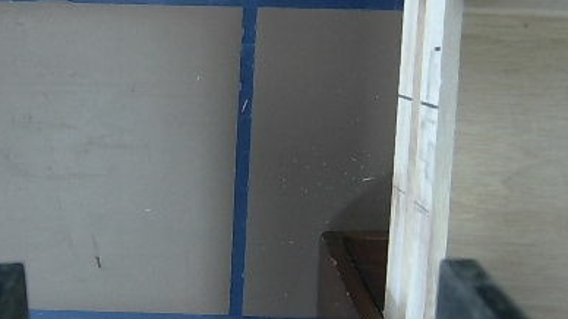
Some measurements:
Query: How much does the wrist need to advance for the fingertips to be even with the drawer at (435,193) (cm)? A rough figure will do. Digits only.
Result: 15
Query: which way to nudge the arm for the drawer at (435,193), left or right
Result: right
